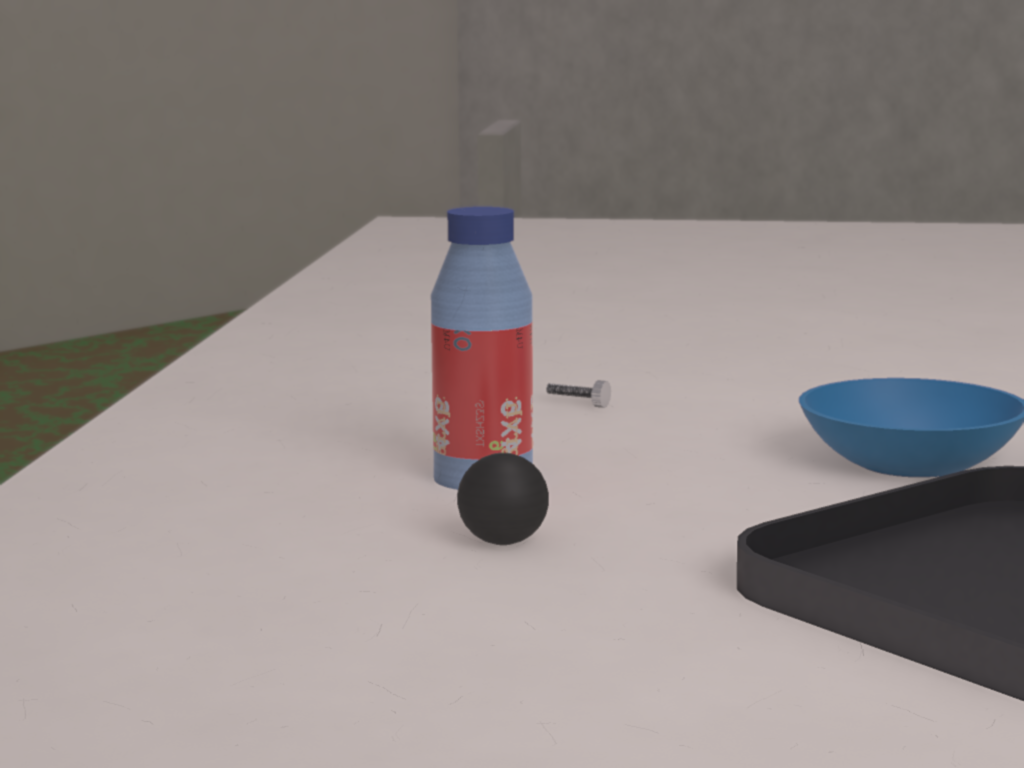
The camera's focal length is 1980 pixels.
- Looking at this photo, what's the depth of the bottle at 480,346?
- 34.6 inches
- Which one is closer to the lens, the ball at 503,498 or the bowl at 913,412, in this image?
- the ball
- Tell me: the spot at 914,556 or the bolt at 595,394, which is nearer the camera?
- the spot at 914,556
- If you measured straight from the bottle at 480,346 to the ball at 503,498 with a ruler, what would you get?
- 4.1 inches
